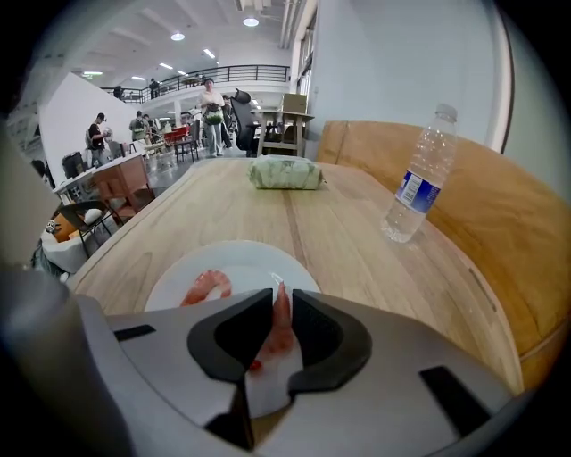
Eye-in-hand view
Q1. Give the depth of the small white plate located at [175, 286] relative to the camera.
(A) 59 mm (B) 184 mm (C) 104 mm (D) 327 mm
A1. (C) 104 mm

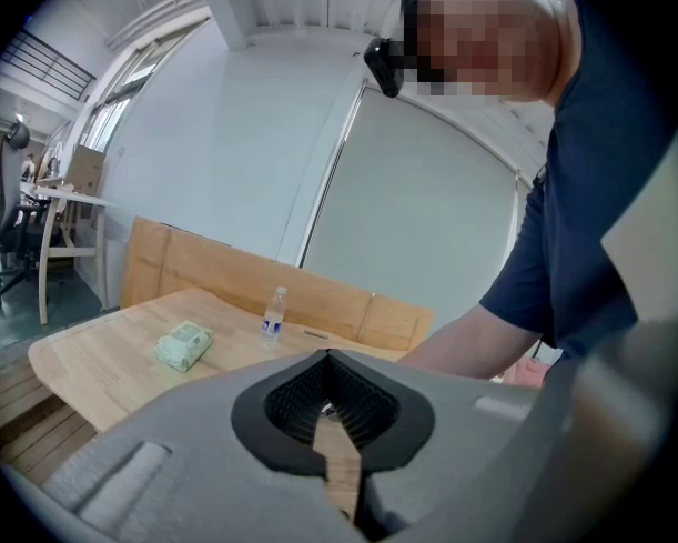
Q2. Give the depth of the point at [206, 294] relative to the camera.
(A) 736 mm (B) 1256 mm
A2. (A) 736 mm

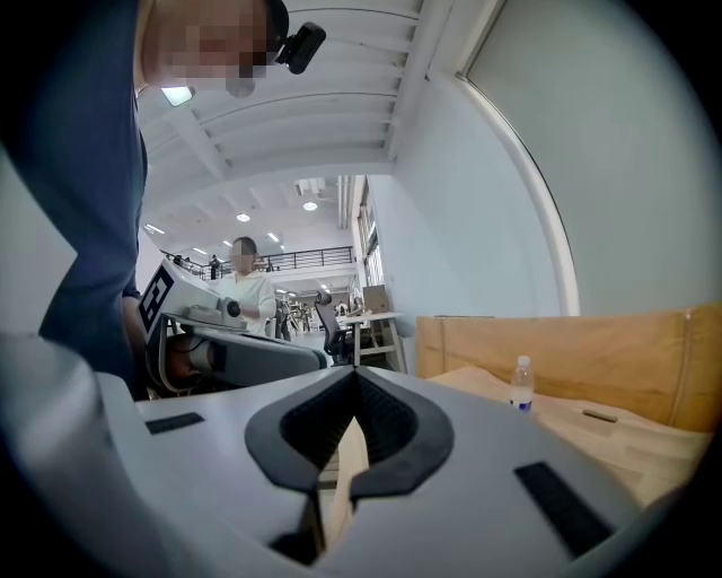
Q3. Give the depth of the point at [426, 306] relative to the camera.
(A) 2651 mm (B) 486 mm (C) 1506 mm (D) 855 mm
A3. (C) 1506 mm

